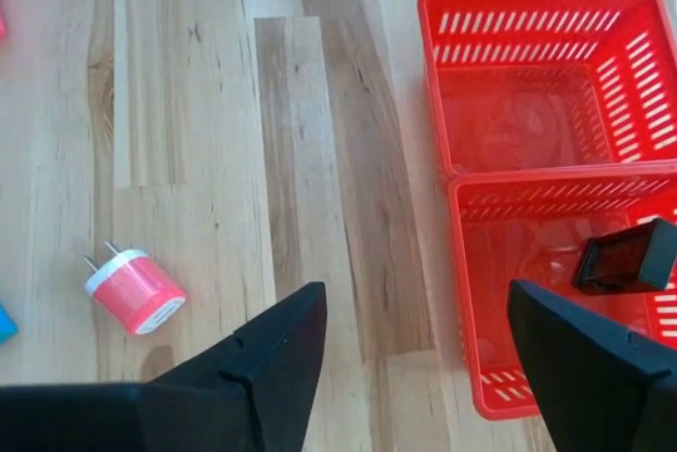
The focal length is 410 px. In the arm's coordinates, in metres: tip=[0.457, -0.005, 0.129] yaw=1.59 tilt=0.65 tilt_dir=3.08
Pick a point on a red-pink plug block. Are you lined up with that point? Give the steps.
Red-pink plug block: pixel (129, 284)
Going straight down, the gripper lands at: (388, 322)
Offset right in the image ≈ -0.132 m
Offset up in the image ≈ 0.015 m
Image right, in the arm's axes = (cos(yaw), sin(yaw)) = (cos(1.59), sin(1.59)) = (-0.019, 1.000)
Image up, in the arm's axes = (-sin(yaw), cos(yaw)) = (-1.000, -0.019)
Move = offset right · image right + offset up · image up = -0.132 · (-0.019, 1.000) + 0.015 · (-1.000, -0.019) = (-0.012, -0.132) m
Goal = tip + move = (0.457, -0.005) + (-0.012, -0.132) = (0.445, -0.137) m
Distance to move = √((-0.012)² + (-0.132)²) = 0.133 m
Lined up (within 0.02 m)? 0.133 ≥ 0.02, so no
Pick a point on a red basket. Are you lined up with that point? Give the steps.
Red basket: pixel (558, 88)
Going straight down, the gripper lands at: (388, 322)
Offset right in the image ≈ 0.122 m
Offset up in the image ≈ 0.164 m
Image right, in the arm's axes = (cos(yaw), sin(yaw)) = (cos(1.59), sin(1.59)) = (-0.019, 1.000)
Image up, in the arm's axes = (-sin(yaw), cos(yaw)) = (-1.000, -0.019)
Move = offset right · image right + offset up · image up = 0.122 · (-0.019, 1.000) + 0.164 · (-1.000, -0.019) = (-0.166, 0.119) m
Goal = tip + move = (0.457, -0.005) + (-0.166, 0.119) = (0.291, 0.114) m
Distance to move = √((-0.166)² + 0.119²) = 0.204 m
Lined up (within 0.02 m)? 0.204 ≥ 0.02, so no
